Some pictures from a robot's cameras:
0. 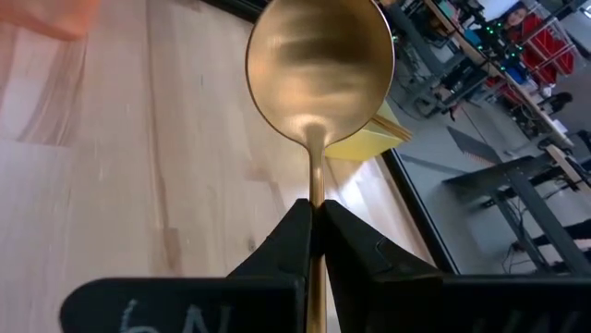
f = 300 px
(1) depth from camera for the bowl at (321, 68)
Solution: about 0.11 metres
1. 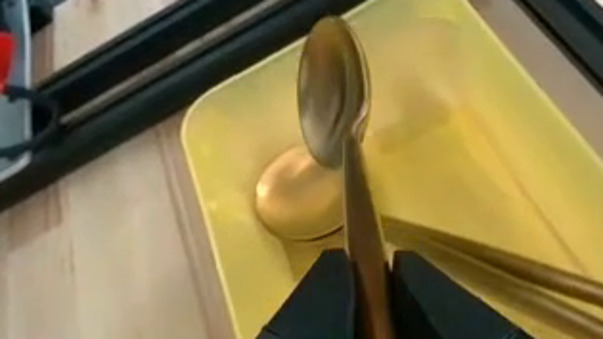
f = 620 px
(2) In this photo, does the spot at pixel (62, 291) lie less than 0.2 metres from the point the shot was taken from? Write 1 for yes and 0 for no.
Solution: 0
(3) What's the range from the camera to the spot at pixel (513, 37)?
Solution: about 0.30 metres
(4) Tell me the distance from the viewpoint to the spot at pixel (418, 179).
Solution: about 0.28 metres
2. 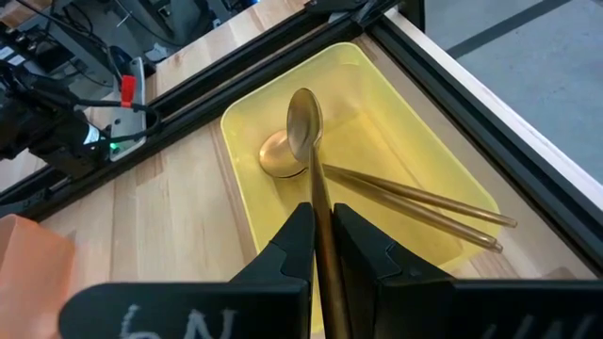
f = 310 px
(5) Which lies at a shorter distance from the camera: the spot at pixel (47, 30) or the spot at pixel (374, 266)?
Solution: the spot at pixel (374, 266)
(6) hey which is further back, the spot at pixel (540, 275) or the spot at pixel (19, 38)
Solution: the spot at pixel (19, 38)
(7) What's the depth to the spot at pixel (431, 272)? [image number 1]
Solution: about 0.10 metres
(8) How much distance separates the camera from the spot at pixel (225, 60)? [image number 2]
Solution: about 0.39 metres
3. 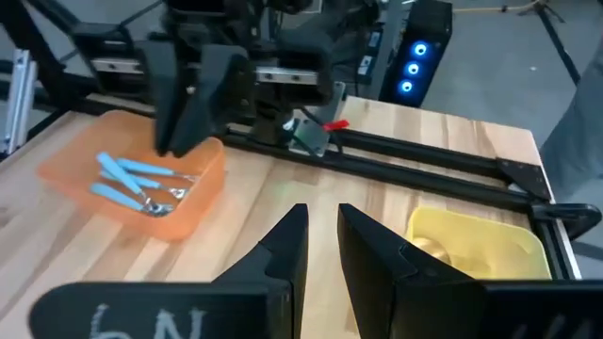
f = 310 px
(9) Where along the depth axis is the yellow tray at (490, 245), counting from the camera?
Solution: about 0.33 metres
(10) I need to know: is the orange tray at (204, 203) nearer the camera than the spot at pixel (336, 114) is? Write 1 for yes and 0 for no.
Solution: 1
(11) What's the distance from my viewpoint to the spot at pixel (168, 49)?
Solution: about 0.20 metres
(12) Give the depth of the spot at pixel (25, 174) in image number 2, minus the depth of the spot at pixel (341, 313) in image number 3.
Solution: 0.14 metres
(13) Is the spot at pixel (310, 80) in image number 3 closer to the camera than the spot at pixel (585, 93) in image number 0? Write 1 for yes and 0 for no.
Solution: 1
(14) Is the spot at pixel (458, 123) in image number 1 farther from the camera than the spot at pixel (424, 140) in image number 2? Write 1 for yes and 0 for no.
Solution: 1
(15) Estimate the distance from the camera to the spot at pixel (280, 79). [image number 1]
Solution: about 0.27 metres
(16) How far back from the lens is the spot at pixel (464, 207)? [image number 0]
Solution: about 2.73 metres
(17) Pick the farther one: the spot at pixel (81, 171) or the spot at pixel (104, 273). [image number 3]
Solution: the spot at pixel (81, 171)
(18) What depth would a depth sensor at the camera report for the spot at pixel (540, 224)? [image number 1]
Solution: about 0.25 metres
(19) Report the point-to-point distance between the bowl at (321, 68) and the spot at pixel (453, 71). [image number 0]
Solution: about 3.56 metres
